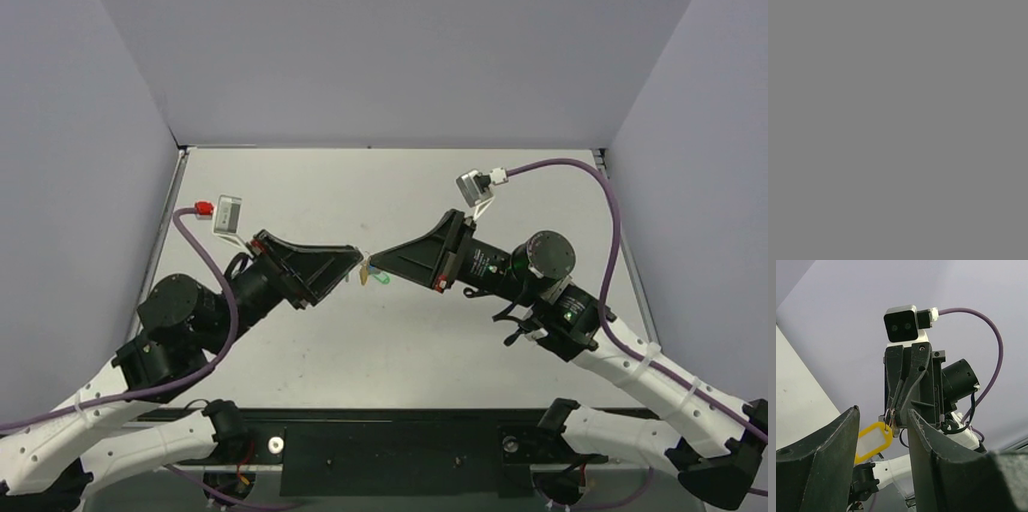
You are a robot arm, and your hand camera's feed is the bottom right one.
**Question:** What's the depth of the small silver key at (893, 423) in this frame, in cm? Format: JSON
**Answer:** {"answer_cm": 16.8}

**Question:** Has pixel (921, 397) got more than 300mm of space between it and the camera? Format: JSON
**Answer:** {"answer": false}

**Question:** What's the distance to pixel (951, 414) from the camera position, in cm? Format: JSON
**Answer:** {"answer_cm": 38.7}

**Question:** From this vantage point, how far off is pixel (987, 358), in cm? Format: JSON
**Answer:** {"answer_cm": 72.3}

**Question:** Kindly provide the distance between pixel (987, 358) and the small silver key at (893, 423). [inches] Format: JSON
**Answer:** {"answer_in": 25.3}

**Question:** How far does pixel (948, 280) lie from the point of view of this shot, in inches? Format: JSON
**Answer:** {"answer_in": 28.3}

